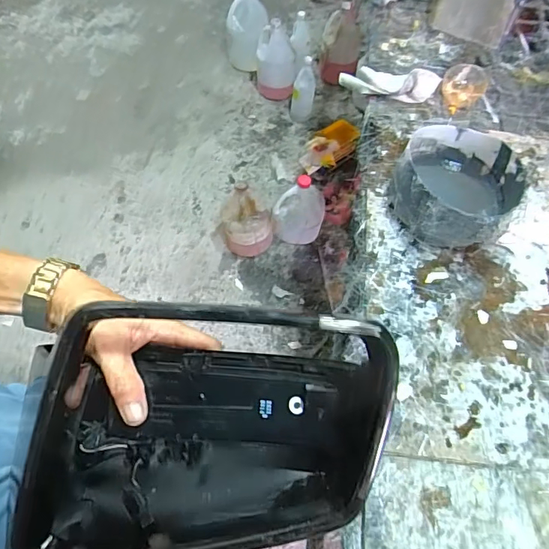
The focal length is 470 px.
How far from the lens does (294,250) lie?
1547mm

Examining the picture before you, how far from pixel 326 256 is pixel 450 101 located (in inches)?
28.99

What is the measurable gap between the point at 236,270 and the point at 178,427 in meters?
1.171

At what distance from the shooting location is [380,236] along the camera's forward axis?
70.4cm

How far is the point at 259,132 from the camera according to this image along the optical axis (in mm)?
1774

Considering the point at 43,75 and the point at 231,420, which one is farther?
the point at 43,75

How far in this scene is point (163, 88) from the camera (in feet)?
6.096

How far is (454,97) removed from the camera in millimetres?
841

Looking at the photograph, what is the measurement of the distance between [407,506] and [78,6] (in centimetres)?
231.9

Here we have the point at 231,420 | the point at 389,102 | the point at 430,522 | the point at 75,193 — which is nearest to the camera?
the point at 231,420

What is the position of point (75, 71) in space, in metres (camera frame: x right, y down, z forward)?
(-0.820, -0.835, 1.922)

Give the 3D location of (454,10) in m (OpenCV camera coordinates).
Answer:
(0.345, -0.506, 0.897)

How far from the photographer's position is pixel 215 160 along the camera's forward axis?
168.6 centimetres

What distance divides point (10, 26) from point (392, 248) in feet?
6.950

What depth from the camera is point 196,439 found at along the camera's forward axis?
1.066 feet

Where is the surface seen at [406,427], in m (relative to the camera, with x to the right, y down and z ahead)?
(0.160, 0.186, 0.565)

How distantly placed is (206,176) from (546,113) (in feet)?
3.586

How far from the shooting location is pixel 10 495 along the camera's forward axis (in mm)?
292

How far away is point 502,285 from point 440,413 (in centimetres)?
22.7

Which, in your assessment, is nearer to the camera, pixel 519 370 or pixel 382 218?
pixel 519 370

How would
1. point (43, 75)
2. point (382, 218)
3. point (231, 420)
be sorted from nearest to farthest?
point (231, 420)
point (382, 218)
point (43, 75)

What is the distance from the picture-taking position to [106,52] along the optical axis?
6.341 ft

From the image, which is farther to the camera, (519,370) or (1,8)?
(1,8)
